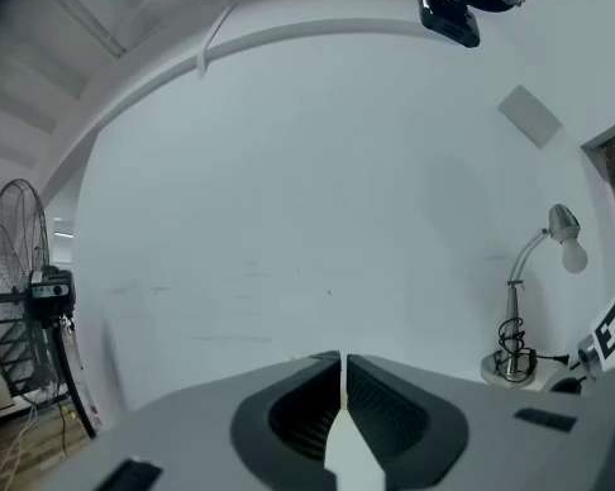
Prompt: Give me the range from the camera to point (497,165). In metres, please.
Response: About 0.396 metres from the camera.

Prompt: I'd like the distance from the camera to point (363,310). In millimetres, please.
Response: Approximately 424 millimetres.

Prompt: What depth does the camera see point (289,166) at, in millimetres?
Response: That's 523 millimetres.

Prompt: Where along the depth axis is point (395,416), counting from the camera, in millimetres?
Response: That's 54 millimetres.

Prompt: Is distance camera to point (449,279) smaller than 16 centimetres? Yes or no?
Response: No.

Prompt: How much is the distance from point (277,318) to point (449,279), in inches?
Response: Just about 17.7 inches.

